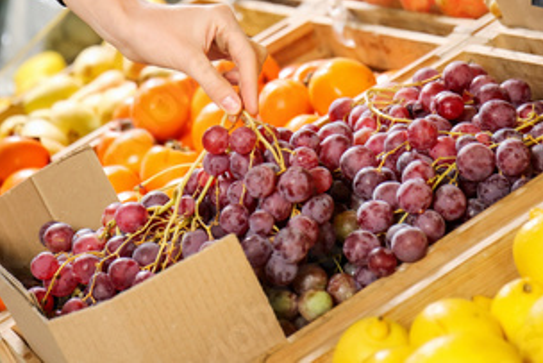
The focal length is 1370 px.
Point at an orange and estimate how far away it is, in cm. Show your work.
Pixel: (338, 81)
Edge pixels: (309, 95), (370, 68)
Size in pixels = √((370 − 309)² + (95 − 68)²) = 67 px
Real size ≈ 7.3 cm
Depth = focal length × real size / size in pixels = 1370 × 7.3 / 67 = 149.3 cm
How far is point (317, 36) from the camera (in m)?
1.778
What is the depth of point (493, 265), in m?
1.103
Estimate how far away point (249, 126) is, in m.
1.171
